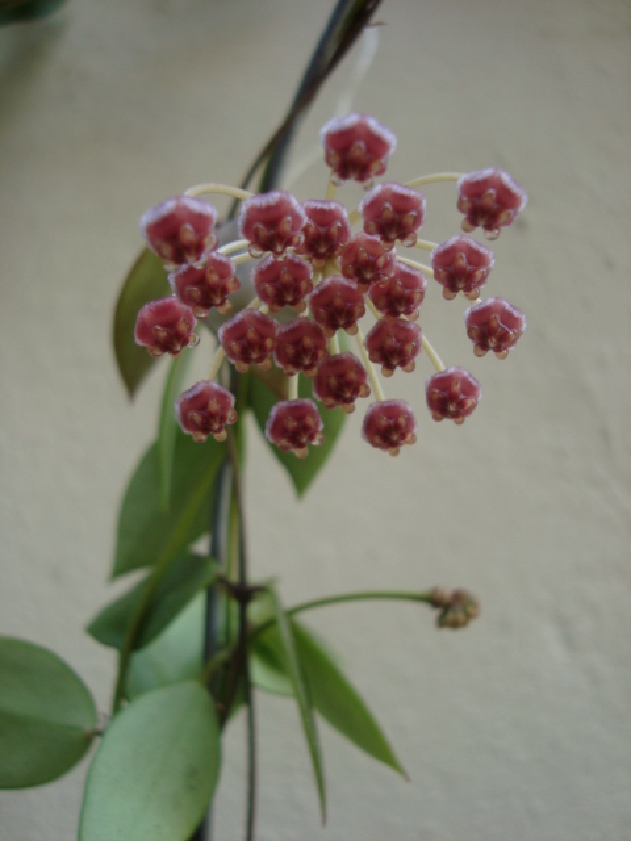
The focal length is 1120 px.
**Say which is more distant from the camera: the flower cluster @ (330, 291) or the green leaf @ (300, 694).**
The green leaf is deeper.

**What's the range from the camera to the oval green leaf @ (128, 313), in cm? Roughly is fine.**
24 cm.

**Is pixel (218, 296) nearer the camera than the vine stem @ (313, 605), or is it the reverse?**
Going with pixel (218, 296).

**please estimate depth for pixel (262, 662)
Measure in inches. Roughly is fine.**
Somewhere near 11 in.

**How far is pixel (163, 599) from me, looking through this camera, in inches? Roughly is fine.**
Roughly 10 in from the viewpoint.

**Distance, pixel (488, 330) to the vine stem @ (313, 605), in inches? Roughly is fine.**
Somewhere around 4 in.

